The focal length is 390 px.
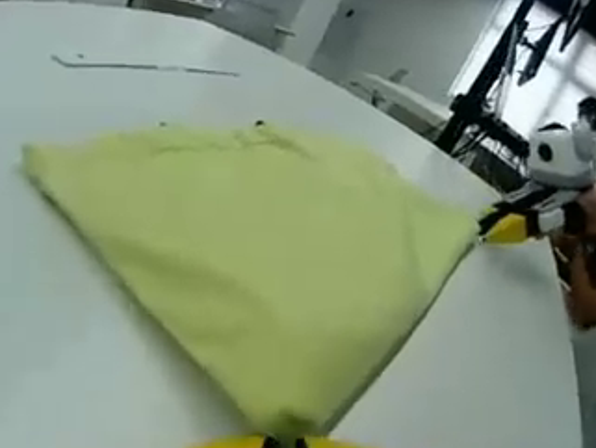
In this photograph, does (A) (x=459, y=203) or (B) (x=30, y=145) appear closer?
(B) (x=30, y=145)

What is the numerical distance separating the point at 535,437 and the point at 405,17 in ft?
17.222

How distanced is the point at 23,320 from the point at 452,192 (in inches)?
21.39

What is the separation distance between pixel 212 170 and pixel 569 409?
309mm

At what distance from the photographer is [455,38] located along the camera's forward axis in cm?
422.6

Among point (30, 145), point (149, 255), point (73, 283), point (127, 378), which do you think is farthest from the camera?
point (30, 145)

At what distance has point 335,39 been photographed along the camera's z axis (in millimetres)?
4876

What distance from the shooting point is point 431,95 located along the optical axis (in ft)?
14.808

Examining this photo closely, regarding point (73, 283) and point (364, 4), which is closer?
point (73, 283)

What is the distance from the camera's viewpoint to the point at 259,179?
0.266 m

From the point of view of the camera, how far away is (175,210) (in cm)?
19.6

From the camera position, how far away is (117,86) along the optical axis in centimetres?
33.6

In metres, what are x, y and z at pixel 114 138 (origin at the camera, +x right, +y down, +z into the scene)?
(-0.119, -0.059, 0.233)

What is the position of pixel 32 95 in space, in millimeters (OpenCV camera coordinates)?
(-213, -113, 255)

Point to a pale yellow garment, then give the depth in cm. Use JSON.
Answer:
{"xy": [257, 246], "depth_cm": 20.2}

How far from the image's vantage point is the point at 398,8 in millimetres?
4439

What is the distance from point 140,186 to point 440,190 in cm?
42.4

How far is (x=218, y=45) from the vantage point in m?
0.762
